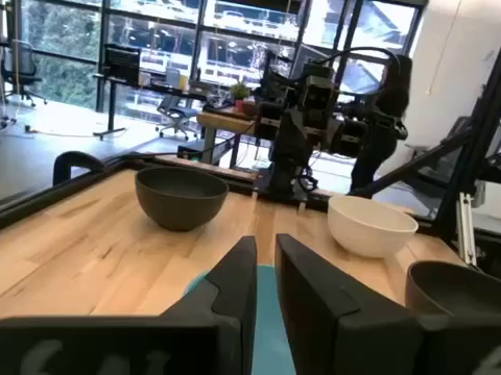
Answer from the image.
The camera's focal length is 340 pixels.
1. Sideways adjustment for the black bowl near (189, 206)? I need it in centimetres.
7.5 to the left
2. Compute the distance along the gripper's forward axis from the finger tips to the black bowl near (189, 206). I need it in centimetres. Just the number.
36.1
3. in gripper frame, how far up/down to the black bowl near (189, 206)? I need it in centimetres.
13.5 down
